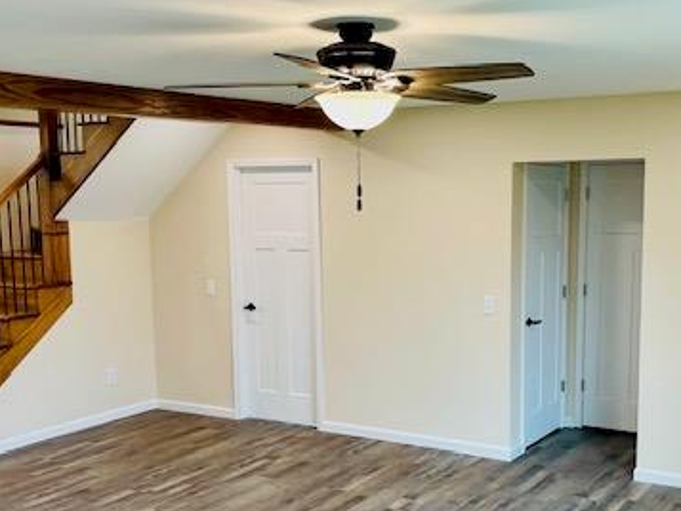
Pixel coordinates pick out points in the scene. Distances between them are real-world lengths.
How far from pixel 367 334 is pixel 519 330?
117 centimetres

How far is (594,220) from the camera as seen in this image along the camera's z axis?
635 cm

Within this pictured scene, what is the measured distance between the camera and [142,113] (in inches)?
187

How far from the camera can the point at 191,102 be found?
4.99 metres

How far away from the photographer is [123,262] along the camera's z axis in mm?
7021

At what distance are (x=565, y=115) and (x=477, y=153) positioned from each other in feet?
2.13

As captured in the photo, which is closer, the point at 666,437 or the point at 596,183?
the point at 666,437

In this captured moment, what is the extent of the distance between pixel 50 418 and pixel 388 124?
3.41 meters

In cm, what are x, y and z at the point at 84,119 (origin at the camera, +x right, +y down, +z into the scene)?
(-197, -105, 663)

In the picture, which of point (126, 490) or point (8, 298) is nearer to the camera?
point (126, 490)

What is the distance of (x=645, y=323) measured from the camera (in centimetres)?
514

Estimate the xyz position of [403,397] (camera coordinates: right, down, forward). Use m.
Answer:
(0.47, 1.06, 6.11)

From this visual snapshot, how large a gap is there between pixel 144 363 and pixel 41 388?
3.37 ft

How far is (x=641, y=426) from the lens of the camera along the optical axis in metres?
5.17

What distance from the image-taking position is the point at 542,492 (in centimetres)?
506

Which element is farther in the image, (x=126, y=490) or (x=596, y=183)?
(x=596, y=183)

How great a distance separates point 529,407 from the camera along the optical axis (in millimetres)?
5950

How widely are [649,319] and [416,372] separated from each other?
5.65ft

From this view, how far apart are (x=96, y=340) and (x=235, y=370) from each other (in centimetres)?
113

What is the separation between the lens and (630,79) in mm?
4343

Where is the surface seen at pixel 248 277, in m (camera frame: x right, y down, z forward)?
(-0.74, 0.18, 6.87)
